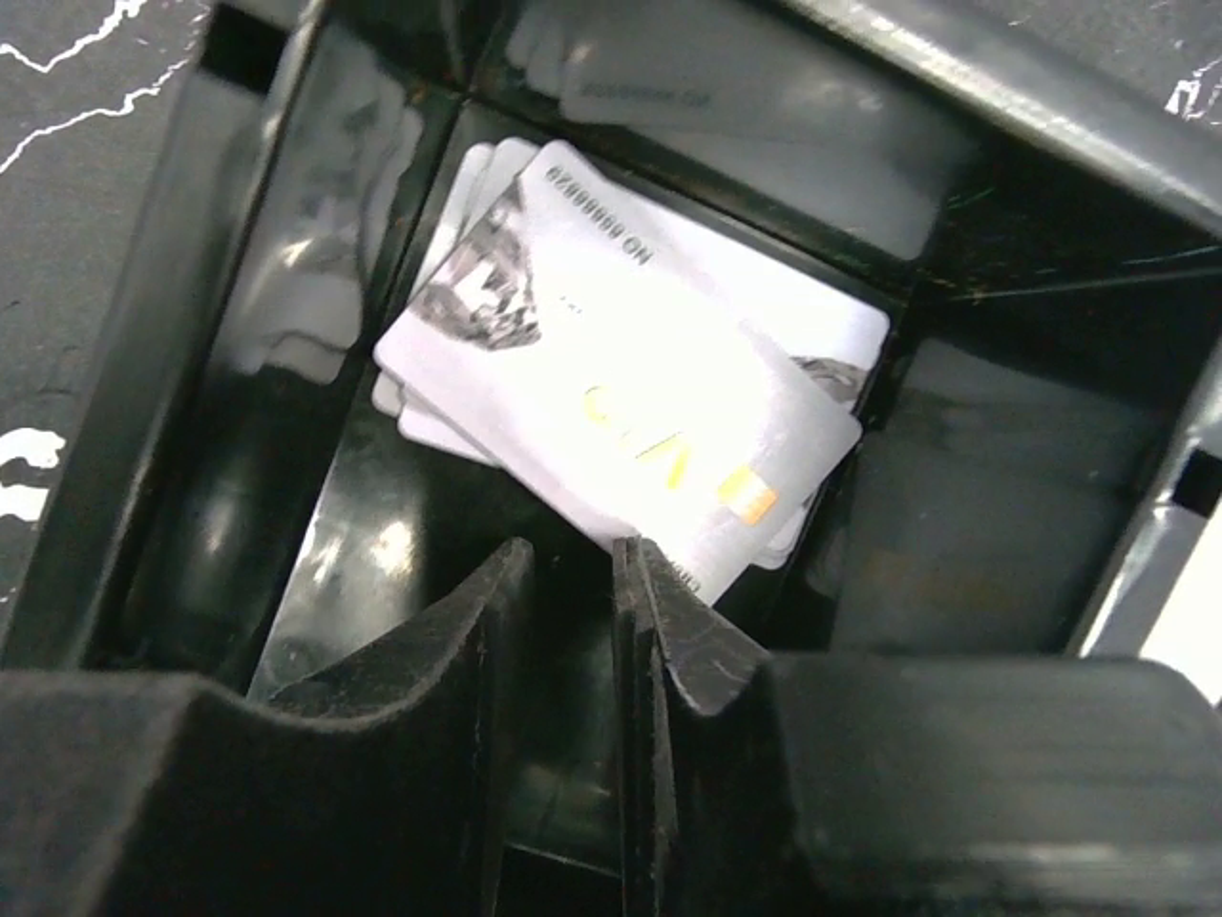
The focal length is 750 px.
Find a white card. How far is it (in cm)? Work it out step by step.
Pixel: (566, 306)
Edges: (459, 244), (787, 516)
Size in the image = sqrt((787 - 459)**2 + (516 - 244)**2) = 426 px
Physical size ~ 8.5 cm
Distance from the camera = focal length * physical size / size in the image = 750 * 8.5 / 426 = 15.0 cm
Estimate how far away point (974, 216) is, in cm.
10.6
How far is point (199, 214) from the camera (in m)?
0.069
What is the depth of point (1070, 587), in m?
0.094
